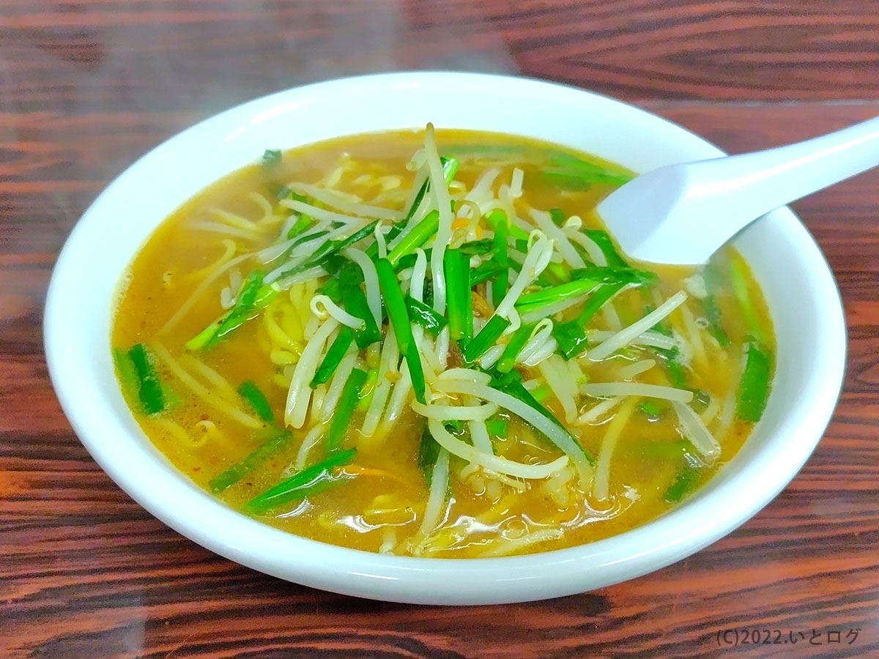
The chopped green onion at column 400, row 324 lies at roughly 244 mm from the camera.
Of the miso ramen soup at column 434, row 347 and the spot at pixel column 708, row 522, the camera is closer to the spot at pixel column 708, row 522.
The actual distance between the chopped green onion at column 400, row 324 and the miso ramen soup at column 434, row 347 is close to 13 mm.
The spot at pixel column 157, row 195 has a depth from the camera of 286 mm.
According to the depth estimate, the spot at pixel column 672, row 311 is 278 mm from the camera.
